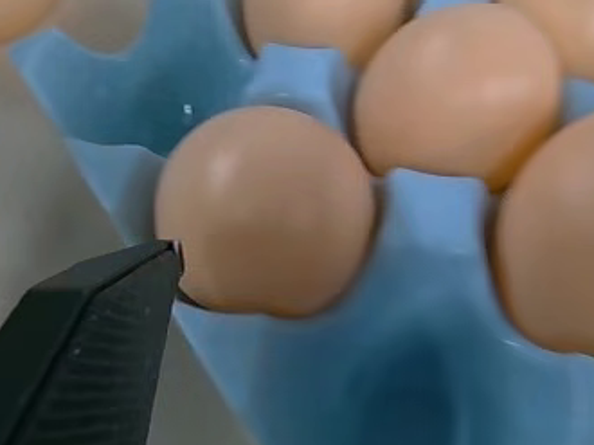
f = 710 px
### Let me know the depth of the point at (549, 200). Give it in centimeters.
12.0

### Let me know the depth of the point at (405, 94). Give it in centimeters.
14.0

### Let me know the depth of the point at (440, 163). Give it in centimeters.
13.7

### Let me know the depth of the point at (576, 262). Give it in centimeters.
11.4

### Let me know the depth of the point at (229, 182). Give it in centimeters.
12.6

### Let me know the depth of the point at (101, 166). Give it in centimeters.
14.3

